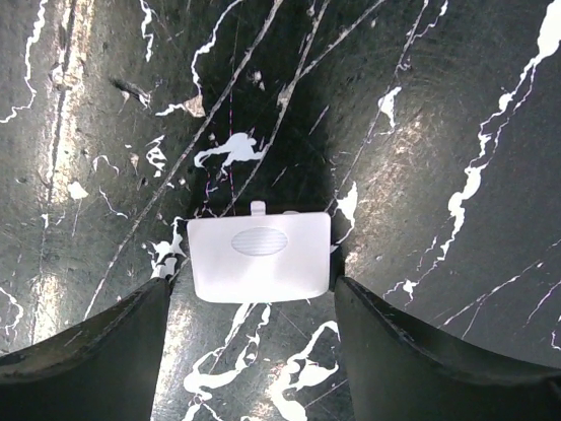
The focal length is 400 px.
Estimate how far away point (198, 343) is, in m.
0.17
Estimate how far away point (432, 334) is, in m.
0.09
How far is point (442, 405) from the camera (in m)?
0.06
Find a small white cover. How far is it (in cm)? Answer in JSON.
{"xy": [259, 256], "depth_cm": 13.8}
